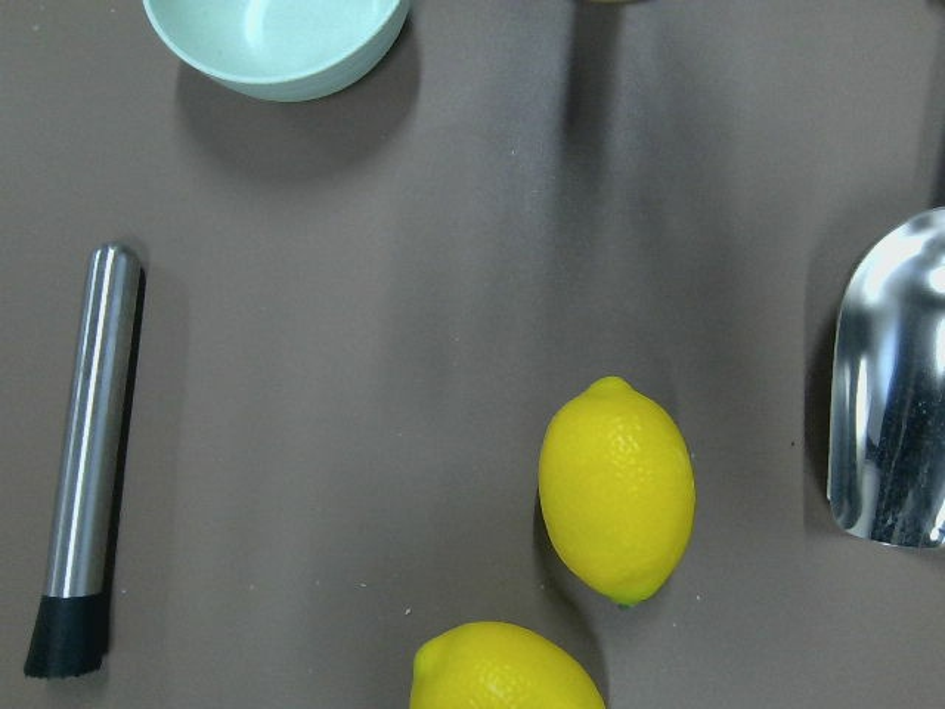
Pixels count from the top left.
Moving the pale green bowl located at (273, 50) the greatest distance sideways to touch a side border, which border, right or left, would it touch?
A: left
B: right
B
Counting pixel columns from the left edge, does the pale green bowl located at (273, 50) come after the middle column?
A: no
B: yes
A
